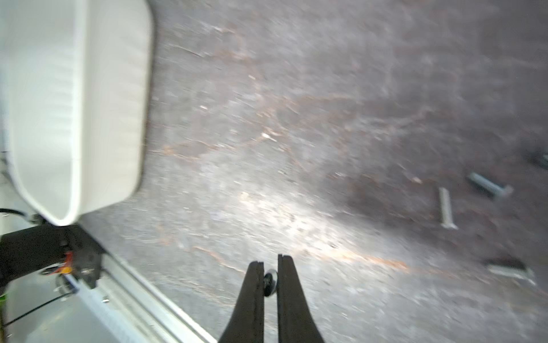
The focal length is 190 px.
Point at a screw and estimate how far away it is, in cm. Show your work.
Pixel: (448, 224)
Endpoints: (440, 187), (450, 228)
Span in the image = sqrt((450 - 440)**2 + (228 - 187)**2) = 42 px
Physical span ~ 2.5 cm
Depth = focal length * physical span / span in the image = 190 * 2.5 / 42 = 11.3 cm
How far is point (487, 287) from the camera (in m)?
0.114
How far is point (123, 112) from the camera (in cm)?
19.6
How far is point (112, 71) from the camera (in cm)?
17.7
